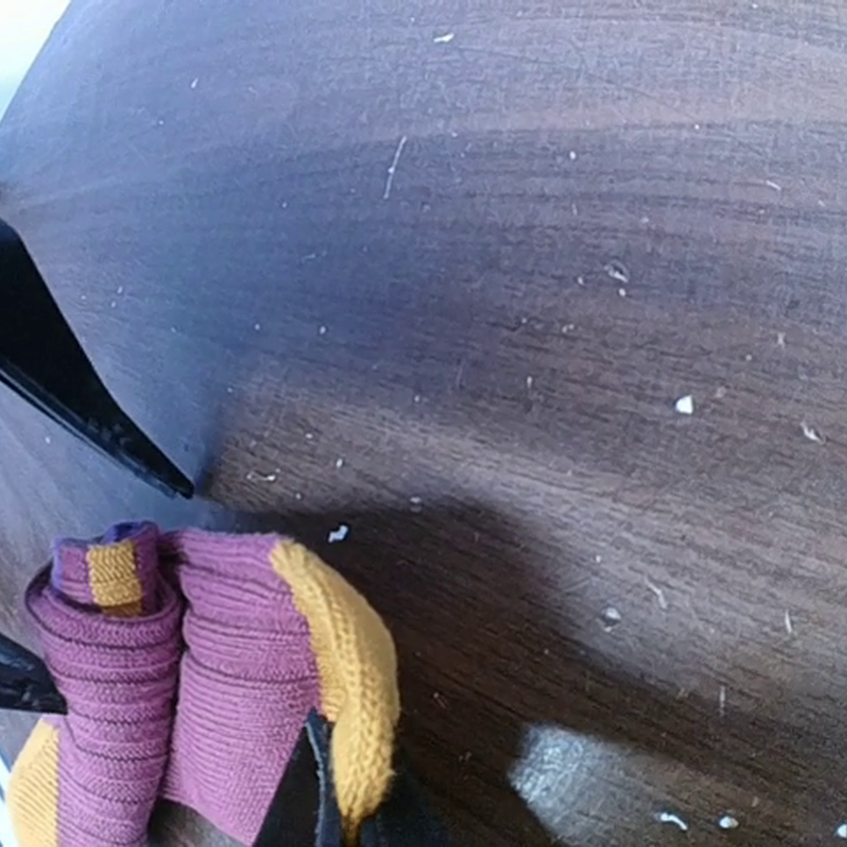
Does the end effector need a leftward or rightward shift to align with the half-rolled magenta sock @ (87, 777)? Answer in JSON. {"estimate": "left"}
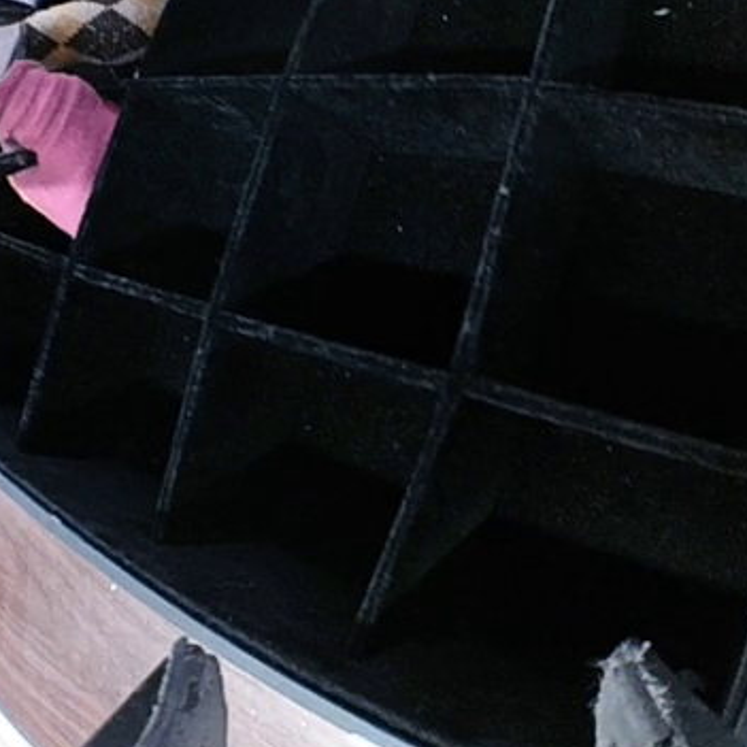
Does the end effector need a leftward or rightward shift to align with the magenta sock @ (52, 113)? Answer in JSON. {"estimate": "left"}
